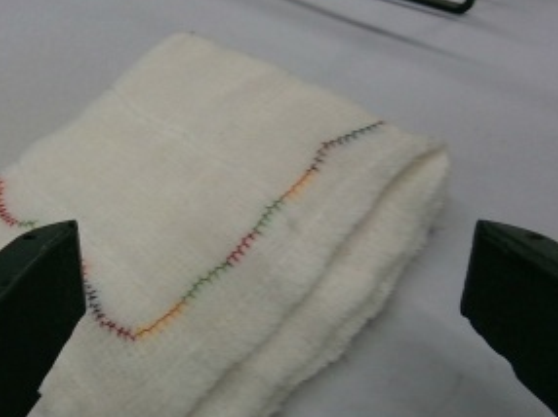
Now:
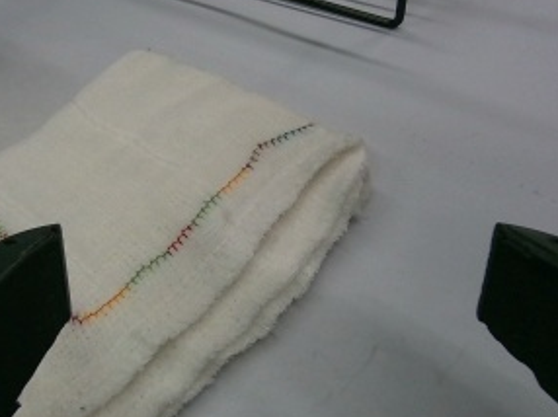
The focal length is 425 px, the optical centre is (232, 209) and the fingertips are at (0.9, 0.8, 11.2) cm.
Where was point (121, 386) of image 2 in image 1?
[183, 414]
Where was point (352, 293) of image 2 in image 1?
[431, 314]
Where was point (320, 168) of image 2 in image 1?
[399, 174]
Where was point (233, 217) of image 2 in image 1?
[299, 225]
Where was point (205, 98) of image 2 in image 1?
[260, 89]
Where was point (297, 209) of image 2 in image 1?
[370, 219]
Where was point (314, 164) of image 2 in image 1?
[390, 168]
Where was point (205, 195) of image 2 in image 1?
[267, 200]
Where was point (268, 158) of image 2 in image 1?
[335, 160]
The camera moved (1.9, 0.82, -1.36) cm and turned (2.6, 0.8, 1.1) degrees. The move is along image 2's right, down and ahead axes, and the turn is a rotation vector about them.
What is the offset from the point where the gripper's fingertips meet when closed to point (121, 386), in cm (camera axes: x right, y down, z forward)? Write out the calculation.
In image 1: (183, 414)
Lens distortion: small
With the camera's turn undone = (183, 414) rotated by (-2.6, -0.8, -1.1) degrees = (180, 440)
Shift in x = 180 − 121 = 59 px
Pixels from centre = 180 − 232 = -52 px
Depth = (focal length × move right − pixels from centre × move ahead) / shift = (425 × 1.9 − (-52) × (-1.36)) / 59 = (807.5 − 70.72) / 59 = 736.78 / 59 = 12.5 cm
Right of the camera = (x − centre x) × depth / focal length = (121 − 232) × 12.5 / 425 = -3.3 cm
Down from the camera = (y − centre y) × depth / focal length = (386 − 209) × 12.5 / 425 = 5.2 cm
Offset = (right, down, depth) − fingertips = (-3.3, 5.2, 12.5) − (0.9, 0.8, 11.2) = (-4.2, 4.4, 1.3) cm
Between the fingers? no
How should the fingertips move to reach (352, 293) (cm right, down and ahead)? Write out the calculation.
In image 1: (431, 314)
Lens distortion: small
With the camera's turn undone = (431, 314) rotated by (-2.6, -0.8, -1.1) degrees = (428, 330)
Shift in x = 428 − 352 = 76 px
Pixels from centre = 428 − 232 = 196 px
Depth = (focal length × move right − pixels from centre × move ahead) / shift = (425 × 1.9 − 196 × (-1.36)) / 76 = (807.5 − (-266.56)) / 76 = 1074.06 / 76 = 14.1 cm
Right of the camera = (x − centre x) × depth / focal length = (352 − 232) × 14.1 / 425 = 4.0 cm
Down from the camera = (y − centre y) × depth / focal length = (293 − 209) × 14.1 / 425 = 2.8 cm
Offset = (right, down, depth) − fingertips = (4.0, 2.8, 14.1) − (0.9, 0.8, 11.2) = (3.1, 2.0, 2.9) cm
Between the fingers? no
